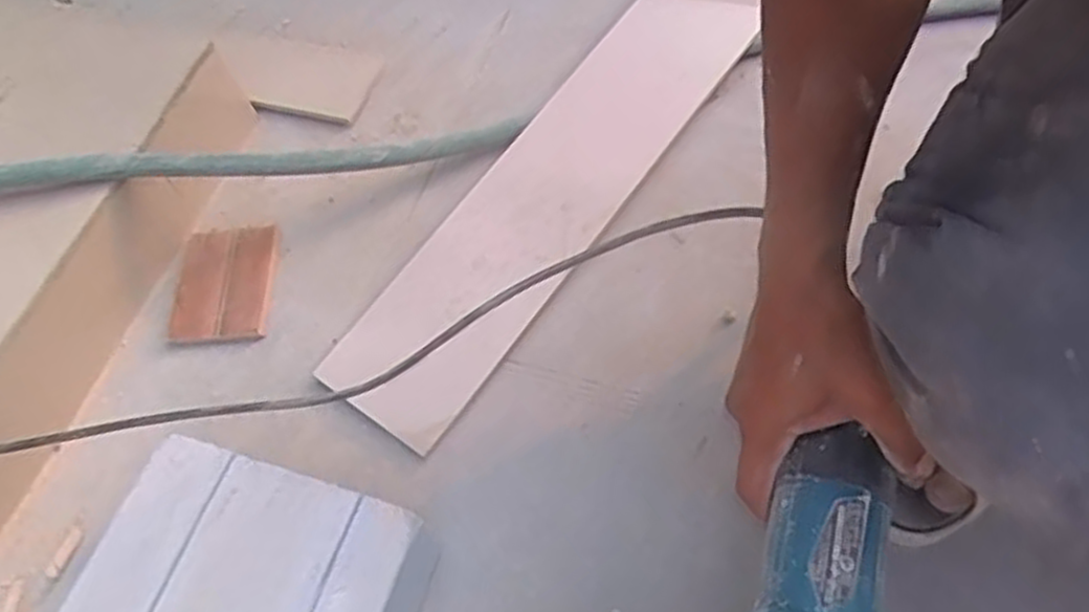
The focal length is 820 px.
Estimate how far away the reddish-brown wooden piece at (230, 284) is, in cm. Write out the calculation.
Edges: (223, 230), (223, 341)
Physical span ≈ 9.5 cm
Apparent span = 341 - 230 = 111 px
Depth = focal length × physical span / apparent span = 820 × 9.5 / 111 = 70.2 cm
